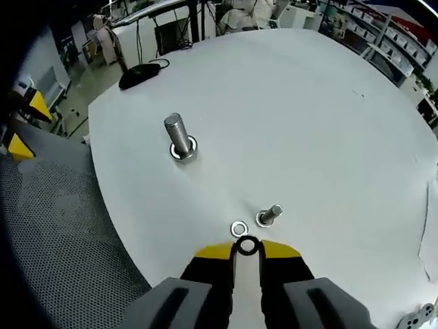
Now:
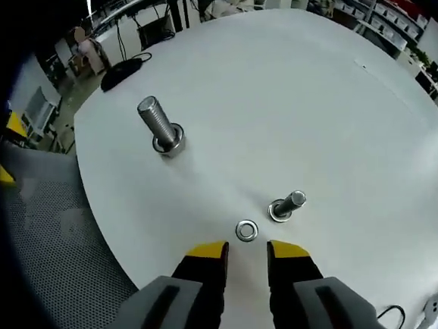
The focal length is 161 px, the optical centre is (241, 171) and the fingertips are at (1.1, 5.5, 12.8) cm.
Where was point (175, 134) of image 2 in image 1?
[190, 145]
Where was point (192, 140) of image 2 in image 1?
[202, 150]
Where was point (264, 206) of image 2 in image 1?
[252, 213]
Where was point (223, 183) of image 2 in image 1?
[224, 190]
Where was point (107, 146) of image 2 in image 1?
[124, 143]
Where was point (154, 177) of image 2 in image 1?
[167, 179]
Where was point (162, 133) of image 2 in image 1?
[181, 145]
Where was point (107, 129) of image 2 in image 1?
[124, 127]
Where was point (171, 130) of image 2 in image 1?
[187, 142]
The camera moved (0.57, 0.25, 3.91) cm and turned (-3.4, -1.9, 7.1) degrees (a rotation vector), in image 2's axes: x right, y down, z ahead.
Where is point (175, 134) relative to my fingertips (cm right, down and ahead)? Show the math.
Same point in image 1: (190, 145)
Lens distortion: too large to triangulate
Estimated depth ≈ 14.7 cm
Right of the camera ≈ -6.5 cm
Down from the camera ≈ -3.7 cm
Offset = (right, down, depth) - fingertips = (-6.5, -3.7, 14.7) - (1.1, 5.5, 12.8) = (-7.6, -9.2, 1.9) cm
Would closing now pinch that exact spot? no
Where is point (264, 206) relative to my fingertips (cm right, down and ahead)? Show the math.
Same point in image 1: (252, 213)
Lens distortion: small
With the camera's turn undone = (252, 213) rotated by (3.4, 1.9, -7.1) degrees = (262, 201)
Shift in y = 201 - 206 = -5 px, too small to triangulate
Estimated depth ≈ 14.1 cm
Right of the camera = (x - centre x) * depth / focal length = (264 - 241) * 14.1 / 161 = 2.0 cm
Down from the camera = (y - centre y) * depth / focal length = (206 - 171) * 14.1 / 161 = 3.1 cm
Offset = (right, down, depth) - fingertips = (2.0, 3.1, 14.1) - (1.1, 5.5, 12.8) = (0.9, -2.4, 1.3) cm
Would closing now pinch that exact spot? no
